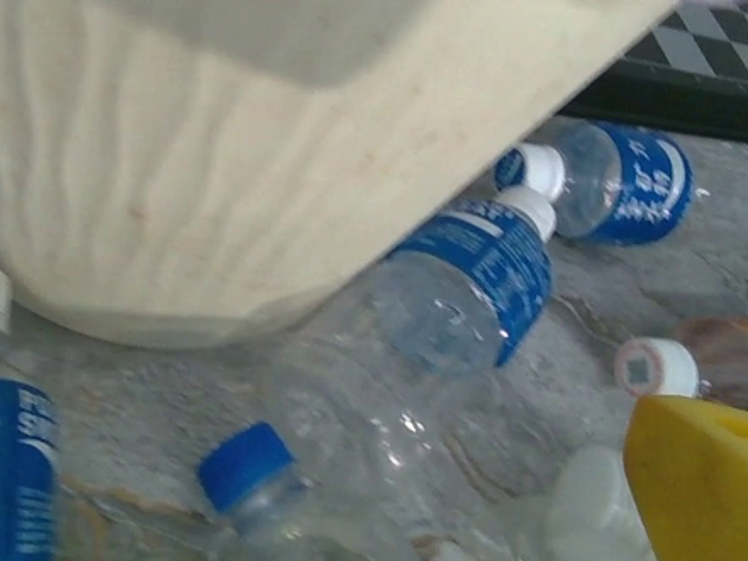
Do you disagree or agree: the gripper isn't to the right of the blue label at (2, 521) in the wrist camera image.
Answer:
disagree
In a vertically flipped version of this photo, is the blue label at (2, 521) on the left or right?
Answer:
left
